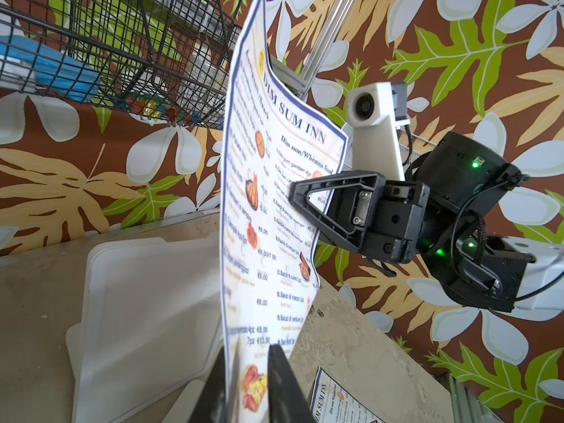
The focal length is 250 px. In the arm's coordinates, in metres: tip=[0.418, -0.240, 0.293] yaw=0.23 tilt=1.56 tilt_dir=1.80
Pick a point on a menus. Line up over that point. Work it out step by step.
Menus: pixel (285, 144)
Spot straight below the gripper: (249, 363)
Offset right in the image ≈ -0.001 m
Offset up in the image ≈ 0.118 m
Image right, in the arm's axes = (cos(yaw), sin(yaw)) = (cos(0.23), sin(0.23)) = (0.974, 0.228)
Image up, in the arm's axes = (-sin(yaw), cos(yaw)) = (-0.228, 0.974)
Move = offset right · image right + offset up · image up = -0.001 · (0.974, 0.228) + 0.118 · (-0.228, 0.974) = (-0.028, 0.115) m
Target = tip + move = (0.418, -0.240) + (-0.028, 0.115) = (0.390, -0.125) m
Distance to move = √((-0.028)² + 0.115²) = 0.118 m
Lined up before the move (within 0.02 m)? 0.118 ≥ 0.02, so no
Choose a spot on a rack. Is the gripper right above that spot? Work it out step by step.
Rack: pixel (174, 35)
Spot straight below the gripper: (249, 363)
Offset right in the image ≈ -0.167 m
Offset up in the image ≈ 0.384 m
Image right, in the arm's axes = (cos(yaw), sin(yaw)) = (cos(0.23), sin(0.23)) = (0.974, 0.228)
Image up, in the arm's axes = (-sin(yaw), cos(yaw)) = (-0.228, 0.974)
Move = offset right · image right + offset up · image up = -0.167 · (0.974, 0.228) + 0.384 · (-0.228, 0.974) = (-0.250, 0.336) m
Target = tip + move = (0.418, -0.240) + (-0.250, 0.336) = (0.168, 0.096) m
Distance to move = √((-0.250)² + 0.336²) = 0.419 m
Lined up (within 0.02 m)? 0.419 ≥ 0.02, so no
